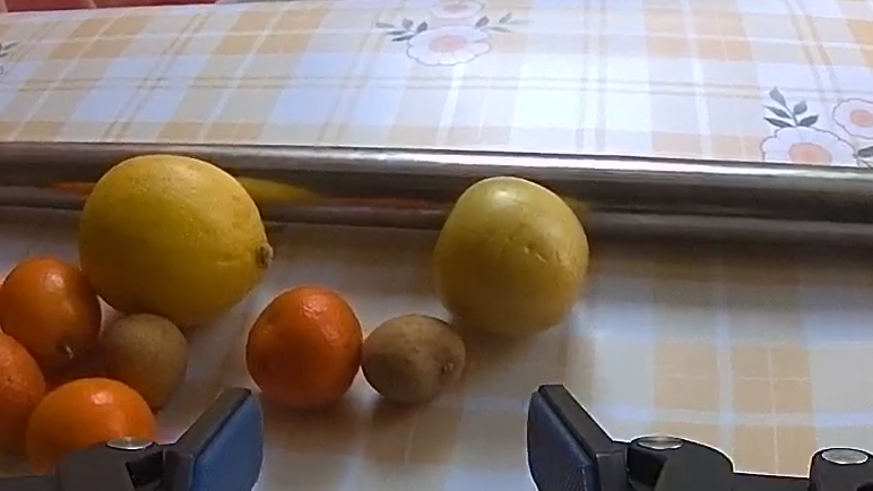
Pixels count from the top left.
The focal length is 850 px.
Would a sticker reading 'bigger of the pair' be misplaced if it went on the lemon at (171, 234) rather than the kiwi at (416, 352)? no
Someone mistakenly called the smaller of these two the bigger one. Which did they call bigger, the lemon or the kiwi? the kiwi
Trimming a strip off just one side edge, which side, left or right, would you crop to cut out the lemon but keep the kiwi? left
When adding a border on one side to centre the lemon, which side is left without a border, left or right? right
